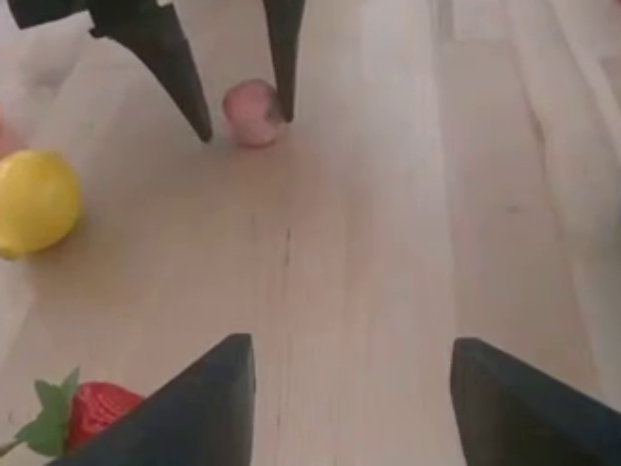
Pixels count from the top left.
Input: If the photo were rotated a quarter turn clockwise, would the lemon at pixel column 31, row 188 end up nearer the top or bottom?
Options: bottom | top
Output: top
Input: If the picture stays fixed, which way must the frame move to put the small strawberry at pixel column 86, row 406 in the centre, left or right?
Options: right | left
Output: left
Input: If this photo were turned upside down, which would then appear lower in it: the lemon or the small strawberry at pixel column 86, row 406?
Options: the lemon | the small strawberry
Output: the lemon
